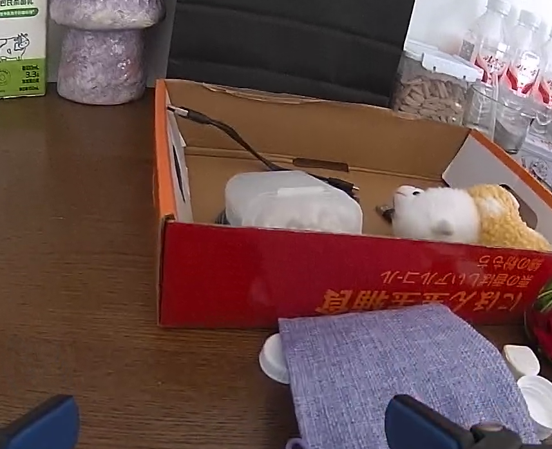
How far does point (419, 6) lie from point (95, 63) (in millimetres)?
435

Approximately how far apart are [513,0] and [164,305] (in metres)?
0.67

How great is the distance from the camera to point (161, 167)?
10.20 inches

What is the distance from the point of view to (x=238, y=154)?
45.6 centimetres

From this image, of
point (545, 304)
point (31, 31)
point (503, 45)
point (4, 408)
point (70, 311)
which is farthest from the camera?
point (503, 45)

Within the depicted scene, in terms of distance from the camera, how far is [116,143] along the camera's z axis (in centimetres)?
44.8

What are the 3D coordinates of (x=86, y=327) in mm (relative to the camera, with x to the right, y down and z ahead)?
(-104, 56, 246)

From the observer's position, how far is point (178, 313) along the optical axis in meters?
0.25

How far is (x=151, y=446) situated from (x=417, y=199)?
0.26 m

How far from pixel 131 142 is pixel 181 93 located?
8.1 centimetres

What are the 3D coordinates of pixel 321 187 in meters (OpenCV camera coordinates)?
(0.026, -0.022, 0.281)

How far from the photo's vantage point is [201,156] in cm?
44.6

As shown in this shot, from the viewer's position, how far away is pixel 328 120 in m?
0.46

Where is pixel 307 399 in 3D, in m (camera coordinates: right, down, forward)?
(0.013, 0.069, 0.182)

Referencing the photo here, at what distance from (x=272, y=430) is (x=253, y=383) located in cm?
2.9

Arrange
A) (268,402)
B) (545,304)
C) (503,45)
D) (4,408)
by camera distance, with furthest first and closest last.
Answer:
(503,45)
(545,304)
(268,402)
(4,408)

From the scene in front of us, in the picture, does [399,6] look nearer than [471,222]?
No

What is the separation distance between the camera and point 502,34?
595mm

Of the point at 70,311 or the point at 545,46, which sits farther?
the point at 545,46

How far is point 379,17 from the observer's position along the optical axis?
50.0cm

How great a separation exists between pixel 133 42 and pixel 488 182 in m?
0.41

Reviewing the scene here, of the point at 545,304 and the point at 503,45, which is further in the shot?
the point at 503,45

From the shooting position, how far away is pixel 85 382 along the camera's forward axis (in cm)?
21.4
